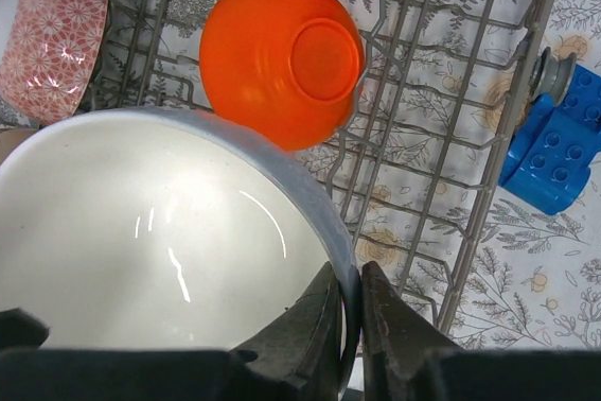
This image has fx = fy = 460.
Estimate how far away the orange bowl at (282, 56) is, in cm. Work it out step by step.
True span ≈ 9.7 cm
Opposite edges: (208, 19), (354, 94)
Apparent span = √((354 − 208)² + (94 − 19)²) = 164 px
Distance = focal length × true span / apparent span = 460 × 9.7 / 164 = 27.2 cm
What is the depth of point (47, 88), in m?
0.29
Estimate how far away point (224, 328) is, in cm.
18.4
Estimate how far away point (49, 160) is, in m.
0.13
